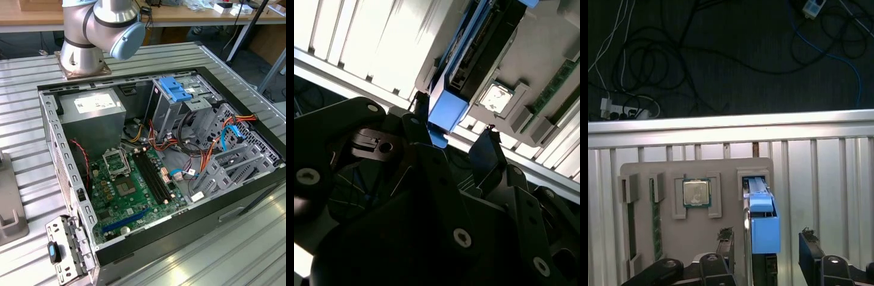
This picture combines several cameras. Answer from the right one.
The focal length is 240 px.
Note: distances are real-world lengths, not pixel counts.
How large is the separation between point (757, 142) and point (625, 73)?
3.504 ft

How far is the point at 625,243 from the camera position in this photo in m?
0.328

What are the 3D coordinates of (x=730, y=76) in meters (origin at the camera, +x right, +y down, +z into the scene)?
(-0.002, -0.312, 1.149)

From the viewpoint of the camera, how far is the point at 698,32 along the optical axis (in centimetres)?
115.6

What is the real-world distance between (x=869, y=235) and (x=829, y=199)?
0.076 m

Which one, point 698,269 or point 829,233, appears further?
point 829,233

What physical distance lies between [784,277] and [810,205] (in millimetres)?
107

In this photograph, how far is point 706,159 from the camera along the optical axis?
33.0cm

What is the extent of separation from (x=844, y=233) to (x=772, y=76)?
0.927 metres

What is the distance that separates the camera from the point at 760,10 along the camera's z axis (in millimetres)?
1137

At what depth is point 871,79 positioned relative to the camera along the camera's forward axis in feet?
3.678

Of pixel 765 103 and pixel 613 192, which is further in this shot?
pixel 765 103

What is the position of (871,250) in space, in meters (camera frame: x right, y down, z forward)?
(0.195, 0.149, 0.322)

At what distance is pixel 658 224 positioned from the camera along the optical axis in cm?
32.1

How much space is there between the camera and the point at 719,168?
32.7 centimetres

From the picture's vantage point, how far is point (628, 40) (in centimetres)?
118.5

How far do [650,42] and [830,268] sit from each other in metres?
1.277

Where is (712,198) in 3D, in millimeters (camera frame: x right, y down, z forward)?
(-25, 73, 318)

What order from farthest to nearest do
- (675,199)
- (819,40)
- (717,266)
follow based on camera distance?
(819,40), (675,199), (717,266)

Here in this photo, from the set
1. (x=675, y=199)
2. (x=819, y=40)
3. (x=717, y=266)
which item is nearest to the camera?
(x=717, y=266)

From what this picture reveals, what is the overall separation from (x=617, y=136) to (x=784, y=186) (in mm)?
240

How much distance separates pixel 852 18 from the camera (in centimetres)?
112.1
